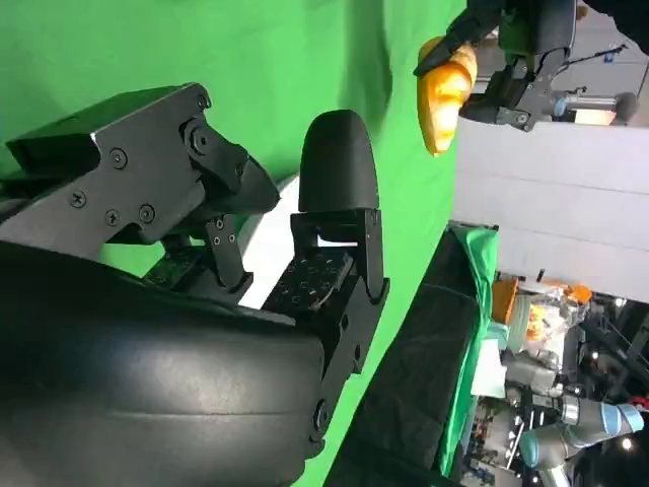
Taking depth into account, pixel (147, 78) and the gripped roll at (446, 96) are twenty-seven centimetres apart.
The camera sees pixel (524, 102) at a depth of thirty-six centimetres.
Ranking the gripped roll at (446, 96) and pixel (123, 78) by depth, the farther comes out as the gripped roll at (446, 96).
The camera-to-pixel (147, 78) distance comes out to eighteen centimetres.
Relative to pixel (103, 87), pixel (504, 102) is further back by twenty centimetres.
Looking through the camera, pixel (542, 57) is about thirty-three centimetres away.
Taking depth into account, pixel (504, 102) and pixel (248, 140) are twenty-five centimetres apart.
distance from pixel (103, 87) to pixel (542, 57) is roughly thirty-three centimetres
